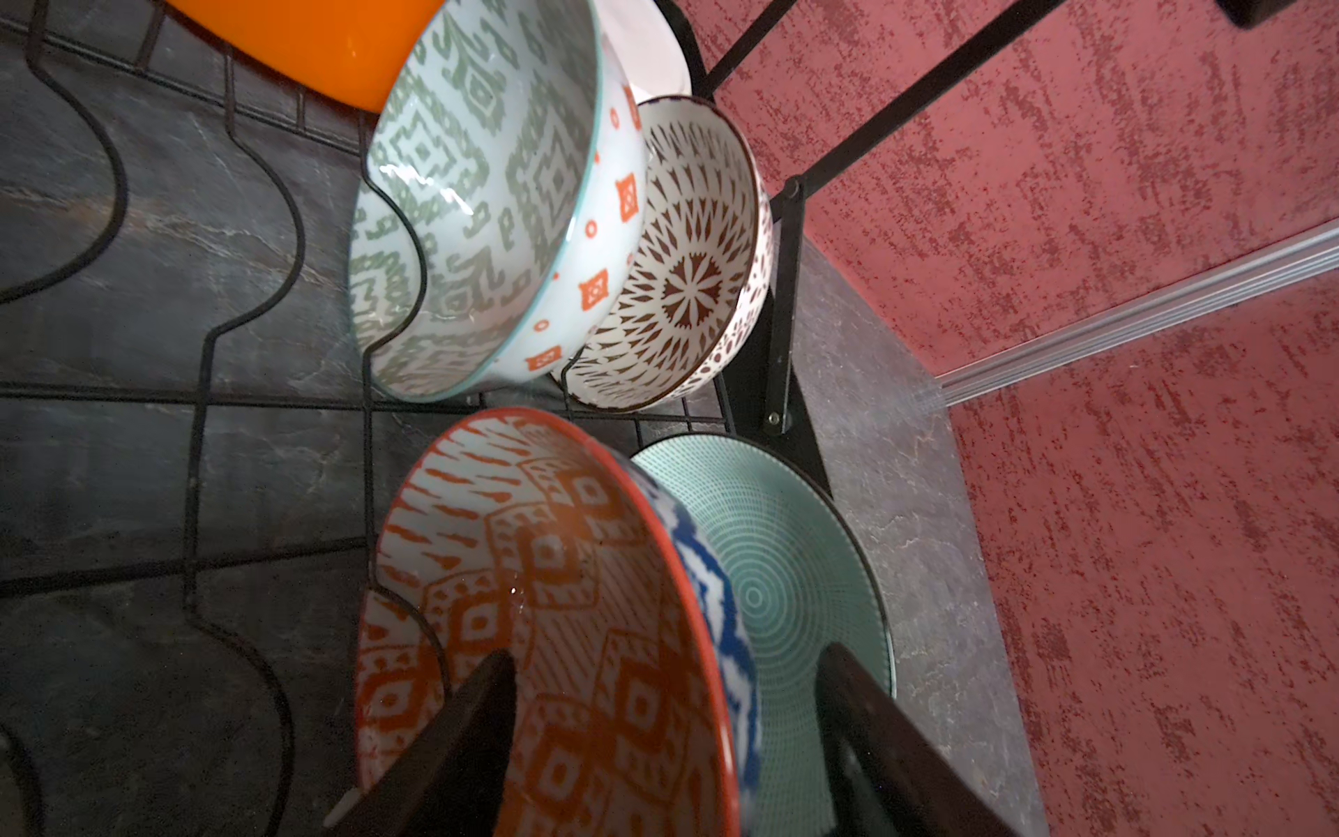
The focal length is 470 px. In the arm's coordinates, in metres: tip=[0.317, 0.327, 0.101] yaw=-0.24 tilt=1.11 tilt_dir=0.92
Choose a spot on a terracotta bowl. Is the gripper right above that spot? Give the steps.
Terracotta bowl: pixel (542, 579)
Where the gripper would land: (656, 675)
Offset right in the image ≈ 0.002 m
Offset up in the image ≈ 0.025 m
Image right, in the arm's axes = (cos(yaw), sin(yaw)) = (cos(-0.24), sin(-0.24)) = (0.971, -0.238)
Image up, in the arm's axes = (-sin(yaw), cos(yaw)) = (0.238, 0.971)
Move = offset right × image right + offset up × image up = 0.002 × (0.971, -0.238) + 0.025 × (0.238, 0.971) = (0.008, 0.024) m
Target = tip + move = (0.317, 0.327) + (0.008, 0.024) = (0.325, 0.351) m
Distance to move = √(0.008² + 0.024²) = 0.025 m
Lined up (within 0.02 m)? 0.025 ≥ 0.02, so no
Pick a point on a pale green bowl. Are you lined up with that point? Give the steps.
Pale green bowl: pixel (783, 579)
Where the gripper would land: (656, 675)
Offset right in the image ≈ 0.065 m
Offset up in the image ≈ 0.026 m
Image right, in the arm's axes = (cos(yaw), sin(yaw)) = (cos(-0.24), sin(-0.24)) = (0.971, -0.238)
Image up, in the arm's axes = (-sin(yaw), cos(yaw)) = (0.238, 0.971)
Move = offset right × image right + offset up × image up = 0.065 × (0.971, -0.238) + 0.026 × (0.238, 0.971) = (0.069, 0.010) m
Target = tip + move = (0.317, 0.327) + (0.069, 0.010) = (0.386, 0.337) m
Distance to move = √(0.069² + 0.010²) = 0.070 m
Lined up (within 0.02 m)? 0.070 ≥ 0.02, so no
